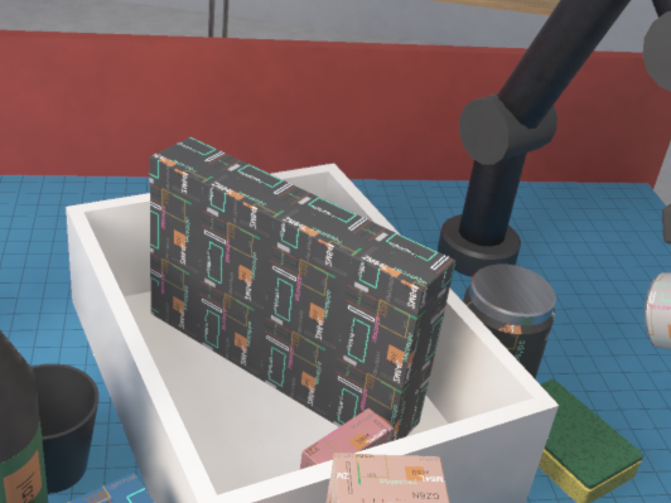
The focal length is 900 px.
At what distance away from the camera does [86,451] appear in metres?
0.751

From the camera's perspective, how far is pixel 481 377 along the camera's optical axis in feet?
2.634

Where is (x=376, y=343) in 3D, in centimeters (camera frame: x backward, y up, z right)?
(-77.1, -7.8, 3.5)

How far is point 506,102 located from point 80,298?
19.17 inches

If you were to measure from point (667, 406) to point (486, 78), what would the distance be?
1.538 feet

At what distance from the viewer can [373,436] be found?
747 mm

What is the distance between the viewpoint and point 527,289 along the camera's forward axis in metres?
0.868

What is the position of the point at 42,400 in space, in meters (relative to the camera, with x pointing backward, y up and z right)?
(-0.775, -0.128, -0.253)

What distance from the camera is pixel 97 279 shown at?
0.803 meters

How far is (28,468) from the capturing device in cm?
61.1

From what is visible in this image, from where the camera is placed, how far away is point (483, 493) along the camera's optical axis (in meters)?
0.761

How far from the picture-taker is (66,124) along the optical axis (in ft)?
3.654

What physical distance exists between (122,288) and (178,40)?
31.8cm
